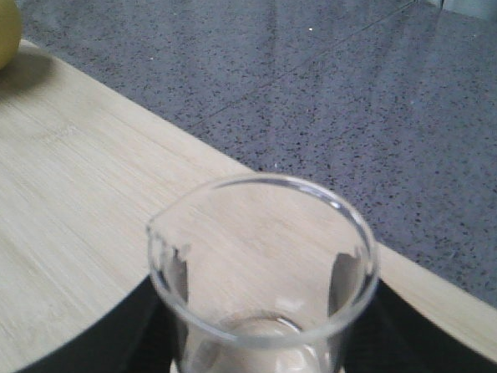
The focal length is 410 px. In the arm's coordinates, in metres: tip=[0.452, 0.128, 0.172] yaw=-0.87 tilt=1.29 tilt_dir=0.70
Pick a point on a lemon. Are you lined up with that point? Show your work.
Lemon: pixel (7, 22)
Going straight down, the gripper lands at: (267, 329)
Gap right in the image ≈ -0.144 m
Gap up in the image ≈ 0.172 m
Image right, in the arm's axes = (cos(yaw), sin(yaw)) = (cos(-0.87), sin(-0.87)) = (0.645, -0.764)
Image up, in the arm's axes = (-sin(yaw), cos(yaw)) = (0.764, 0.645)
Move = gap right × image right + gap up × image up = -0.144 × (0.645, -0.764) + 0.172 × (0.764, 0.645) = (0.039, 0.221) m
Target = tip + move = (0.452, 0.128) + (0.039, 0.221) = (0.491, 0.349) m
Length of the move = √(0.039² + 0.221²) = 0.224 m
Lined up (within 0.02 m)? 0.224 ≥ 0.02, so no
